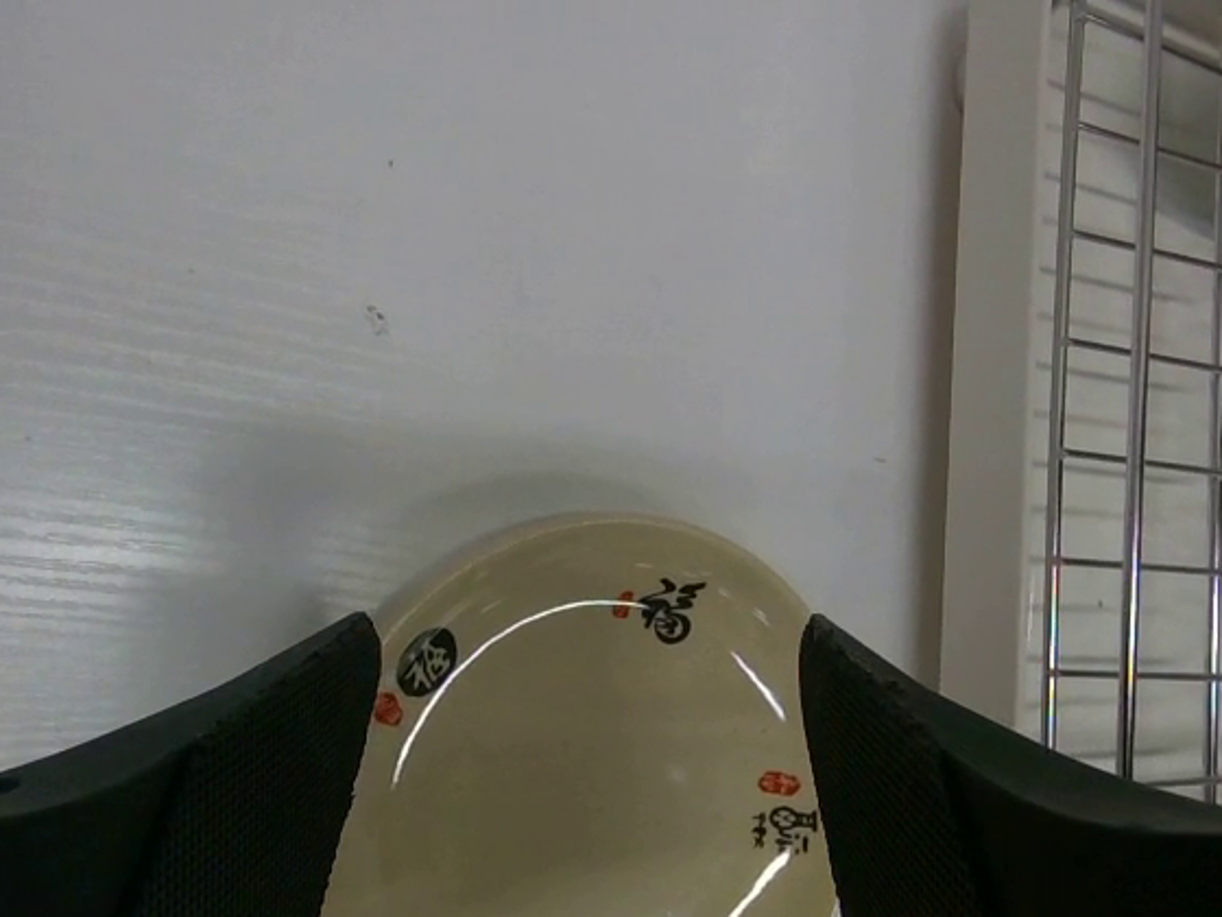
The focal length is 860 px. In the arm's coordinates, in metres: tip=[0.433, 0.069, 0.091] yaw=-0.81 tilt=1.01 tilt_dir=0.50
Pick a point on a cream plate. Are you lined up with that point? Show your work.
Cream plate: pixel (581, 861)
Going straight down, the gripper lands at: (488, 617)
Gap right in the image: about 0.028 m
Gap up in the image: about -0.065 m
Image right, in the arm's axes = (cos(yaw), sin(yaw)) = (cos(-0.81), sin(-0.81)) = (0.689, -0.724)
Image up, in the arm's axes = (-sin(yaw), cos(yaw)) = (0.724, 0.689)
Move = gap right * image right + gap up * image up = 0.028 * (0.689, -0.724) + (-0.065) * (0.724, 0.689) = (-0.028, -0.065) m
Goal = tip + move = (0.433, 0.069) + (-0.028, -0.065) = (0.405, 0.004) m
Distance to move = sqrt((-0.028)^2 + (-0.065)^2) = 0.071 m
Lined up (within 0.02 m)? 0.071 >= 0.02, so no
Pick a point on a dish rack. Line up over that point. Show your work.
Dish rack: pixel (1129, 579)
Going straight down, the gripper lands at: (488, 617)
Gap right in the image: about 0.169 m
Gap up in the image: about 0.011 m
Image right, in the arm's axes = (cos(yaw), sin(yaw)) = (cos(-0.81), sin(-0.81)) = (0.689, -0.724)
Image up, in the arm's axes = (-sin(yaw), cos(yaw)) = (0.724, 0.689)
Move = gap right * image right + gap up * image up = 0.169 * (0.689, -0.724) + 0.011 * (0.724, 0.689) = (0.124, -0.115) m
Goal = tip + move = (0.433, 0.069) + (0.124, -0.115) = (0.557, -0.046) m
Distance to move = sqrt(0.124^2 + (-0.115)^2) = 0.169 m
Lined up before moving (within 0.02 m)? 0.169 >= 0.02, so no
